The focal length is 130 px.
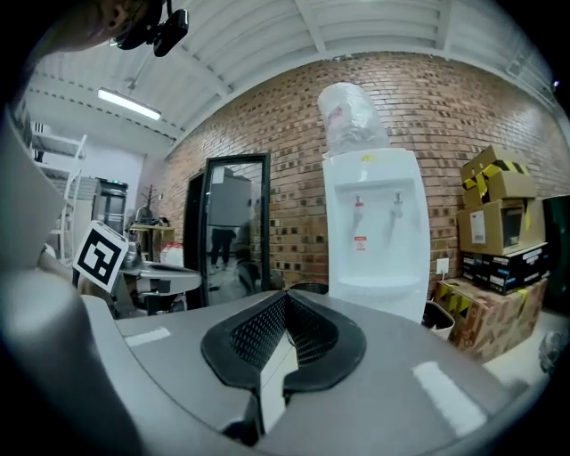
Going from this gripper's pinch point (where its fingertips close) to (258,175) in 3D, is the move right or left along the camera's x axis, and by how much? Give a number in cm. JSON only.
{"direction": "left", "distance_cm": 14.2}

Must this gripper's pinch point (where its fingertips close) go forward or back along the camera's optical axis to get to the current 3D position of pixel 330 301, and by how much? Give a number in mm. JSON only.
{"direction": "back", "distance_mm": 22}

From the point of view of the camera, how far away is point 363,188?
0.35 meters

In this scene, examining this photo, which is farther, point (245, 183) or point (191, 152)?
point (191, 152)

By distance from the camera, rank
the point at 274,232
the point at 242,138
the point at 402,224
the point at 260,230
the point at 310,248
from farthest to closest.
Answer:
1. the point at 242,138
2. the point at 274,232
3. the point at 310,248
4. the point at 260,230
5. the point at 402,224

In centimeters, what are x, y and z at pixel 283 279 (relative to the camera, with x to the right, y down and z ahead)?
(-2.2, 37.1, 88.8)

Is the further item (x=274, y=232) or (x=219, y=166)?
(x=274, y=232)

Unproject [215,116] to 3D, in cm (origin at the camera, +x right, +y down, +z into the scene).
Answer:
(-108.4, -167.3, 157.8)

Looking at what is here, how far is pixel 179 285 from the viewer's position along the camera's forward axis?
0.16 meters

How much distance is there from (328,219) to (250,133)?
127.6 cm

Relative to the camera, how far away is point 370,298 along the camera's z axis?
31.4 cm

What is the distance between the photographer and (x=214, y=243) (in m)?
0.65

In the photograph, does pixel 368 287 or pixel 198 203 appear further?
pixel 198 203

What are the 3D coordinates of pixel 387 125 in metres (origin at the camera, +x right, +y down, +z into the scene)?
(0.635, -0.632, 0.607)

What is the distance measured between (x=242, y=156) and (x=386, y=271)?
0.81 m

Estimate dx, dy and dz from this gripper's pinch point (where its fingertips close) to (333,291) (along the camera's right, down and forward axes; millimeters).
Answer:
(145, 143, 255)

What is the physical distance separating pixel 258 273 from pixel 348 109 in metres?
0.82

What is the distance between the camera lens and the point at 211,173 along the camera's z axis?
26.69 inches

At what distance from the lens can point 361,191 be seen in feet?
1.19

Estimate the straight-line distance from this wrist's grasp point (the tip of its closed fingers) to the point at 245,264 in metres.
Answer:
0.60

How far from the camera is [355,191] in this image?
370mm

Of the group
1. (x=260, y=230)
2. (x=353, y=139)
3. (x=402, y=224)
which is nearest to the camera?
(x=402, y=224)

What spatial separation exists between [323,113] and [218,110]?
203.1 cm

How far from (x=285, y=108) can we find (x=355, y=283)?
1.43 meters

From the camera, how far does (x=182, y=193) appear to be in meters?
1.74

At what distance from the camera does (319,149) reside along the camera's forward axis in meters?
0.84

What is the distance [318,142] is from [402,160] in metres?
0.68
